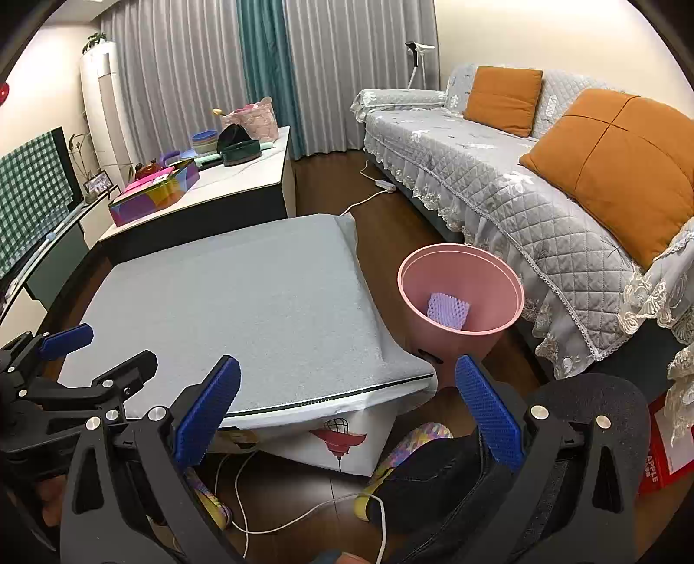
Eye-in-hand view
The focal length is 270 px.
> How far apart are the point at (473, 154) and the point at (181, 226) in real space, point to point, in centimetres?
About 81.7 cm
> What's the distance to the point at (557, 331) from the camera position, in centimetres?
About 42.3 cm
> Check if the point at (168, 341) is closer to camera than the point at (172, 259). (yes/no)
Yes
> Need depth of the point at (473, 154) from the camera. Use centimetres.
About 63.8 cm
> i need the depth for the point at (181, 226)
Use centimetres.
About 56.8 cm
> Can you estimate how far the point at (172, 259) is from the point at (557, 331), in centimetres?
About 88.8 cm
